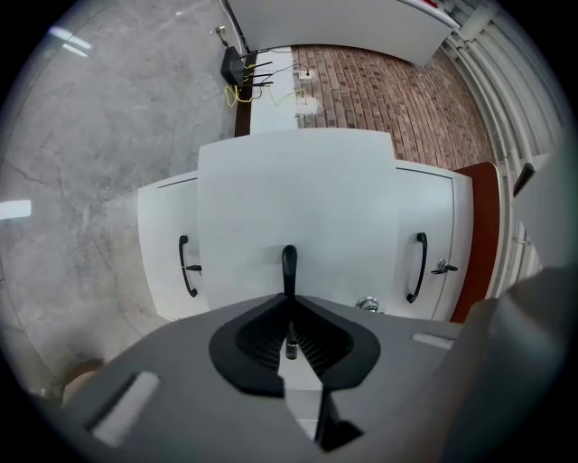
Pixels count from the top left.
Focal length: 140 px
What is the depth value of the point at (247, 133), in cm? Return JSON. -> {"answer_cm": 62.4}
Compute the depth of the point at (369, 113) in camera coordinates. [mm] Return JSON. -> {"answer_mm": 591}
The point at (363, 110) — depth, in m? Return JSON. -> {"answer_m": 0.593}
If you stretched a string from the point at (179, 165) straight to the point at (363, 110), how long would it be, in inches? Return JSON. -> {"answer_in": 38.1}
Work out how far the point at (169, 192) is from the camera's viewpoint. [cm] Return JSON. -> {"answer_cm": 22.8}
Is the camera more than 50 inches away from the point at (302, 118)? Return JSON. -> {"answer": false}
